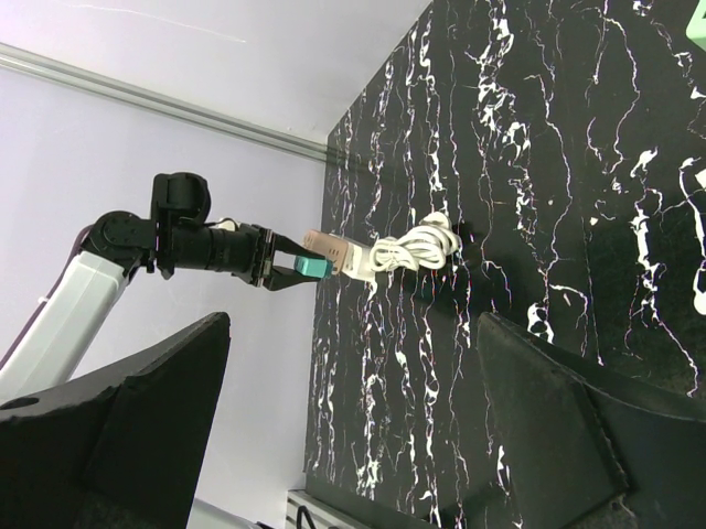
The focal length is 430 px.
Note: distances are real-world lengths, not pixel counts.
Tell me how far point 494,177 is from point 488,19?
211 mm

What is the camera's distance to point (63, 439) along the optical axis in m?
0.066

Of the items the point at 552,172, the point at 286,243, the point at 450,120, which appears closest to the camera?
the point at 552,172

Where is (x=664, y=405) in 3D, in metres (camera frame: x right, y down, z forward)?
(0.052, 0.023, 0.072)

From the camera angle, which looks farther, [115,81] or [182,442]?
[115,81]

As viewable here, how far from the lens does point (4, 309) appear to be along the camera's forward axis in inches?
27.13

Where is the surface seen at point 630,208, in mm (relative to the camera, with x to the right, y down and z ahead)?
(199, -44, 311)

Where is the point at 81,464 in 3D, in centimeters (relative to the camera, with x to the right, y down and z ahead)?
(-4.5, 3.2, 7.0)

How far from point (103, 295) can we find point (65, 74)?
574 mm

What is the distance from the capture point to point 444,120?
1.829ft

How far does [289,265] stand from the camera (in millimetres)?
683

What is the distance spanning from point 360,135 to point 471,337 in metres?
0.502

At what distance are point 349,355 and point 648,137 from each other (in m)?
0.495

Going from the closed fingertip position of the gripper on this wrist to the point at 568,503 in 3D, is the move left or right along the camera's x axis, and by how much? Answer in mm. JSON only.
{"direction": "right", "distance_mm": 44}

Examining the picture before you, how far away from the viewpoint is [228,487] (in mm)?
772

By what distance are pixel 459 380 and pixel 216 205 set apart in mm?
640

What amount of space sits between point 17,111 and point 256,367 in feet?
2.068

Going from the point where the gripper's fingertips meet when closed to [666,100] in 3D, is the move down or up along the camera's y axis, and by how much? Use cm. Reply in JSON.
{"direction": "up", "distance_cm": 13.8}

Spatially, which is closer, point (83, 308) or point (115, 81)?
point (83, 308)

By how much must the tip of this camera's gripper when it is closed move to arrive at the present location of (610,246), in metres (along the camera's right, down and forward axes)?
(0.191, -0.036, 0.171)

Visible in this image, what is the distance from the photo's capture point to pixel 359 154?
796 millimetres

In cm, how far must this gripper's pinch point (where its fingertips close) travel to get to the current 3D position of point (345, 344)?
56.1

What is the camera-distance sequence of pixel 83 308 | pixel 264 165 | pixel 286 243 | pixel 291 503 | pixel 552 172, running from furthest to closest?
1. pixel 264 165
2. pixel 291 503
3. pixel 286 243
4. pixel 83 308
5. pixel 552 172

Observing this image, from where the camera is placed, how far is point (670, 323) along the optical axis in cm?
27.4

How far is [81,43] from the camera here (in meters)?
0.745

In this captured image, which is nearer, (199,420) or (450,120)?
(199,420)

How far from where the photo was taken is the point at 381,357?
59.4 centimetres
